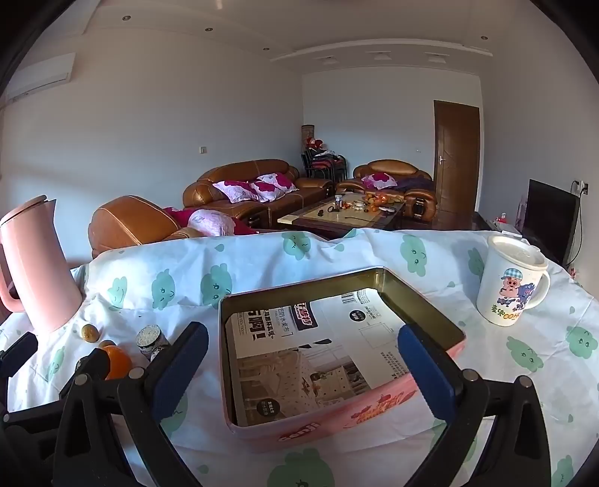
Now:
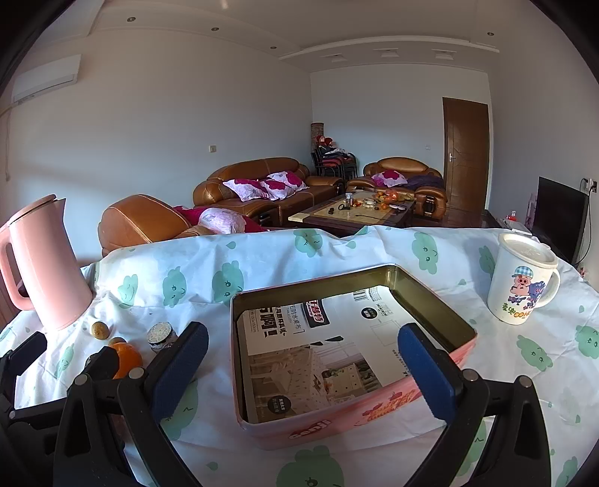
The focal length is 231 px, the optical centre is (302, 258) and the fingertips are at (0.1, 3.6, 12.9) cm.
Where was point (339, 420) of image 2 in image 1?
[328, 423]
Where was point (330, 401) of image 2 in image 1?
[318, 404]
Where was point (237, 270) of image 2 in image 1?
[225, 273]
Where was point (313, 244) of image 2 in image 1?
[301, 247]
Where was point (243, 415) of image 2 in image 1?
[233, 418]
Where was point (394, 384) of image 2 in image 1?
[383, 387]
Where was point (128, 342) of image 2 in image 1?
[118, 345]
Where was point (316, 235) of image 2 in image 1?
[304, 238]
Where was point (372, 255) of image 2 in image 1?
[361, 258]
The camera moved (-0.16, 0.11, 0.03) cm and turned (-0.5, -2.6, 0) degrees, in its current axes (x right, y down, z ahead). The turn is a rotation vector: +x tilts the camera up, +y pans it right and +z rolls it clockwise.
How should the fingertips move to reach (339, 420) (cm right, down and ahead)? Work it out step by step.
Match in image 1: (328, 423)
Lens distortion: too large to triangulate
Depth by eye ~ 12.2 cm
Right of the camera ~ 2.4 cm
Down from the camera ~ 10.7 cm
From the fingertips = (right, down, depth) - fingertips = (2.4, 10.7, 12.2) - (0.1, 3.6, 12.9) = (2.3, 7.1, -0.7) cm
Would the fingertips close on that exact spot? no
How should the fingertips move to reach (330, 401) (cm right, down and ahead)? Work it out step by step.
Match in image 1: (318, 404)
Lens distortion: too large to triangulate
Depth by eye ~ 16.0 cm
Right of the camera ~ 2.3 cm
Down from the camera ~ 11.7 cm
From the fingertips = (right, down, depth) - fingertips = (2.3, 11.7, 16.0) - (0.1, 3.6, 12.9) = (2.2, 8.1, 3.1) cm
Would the fingertips close on that exact spot? no
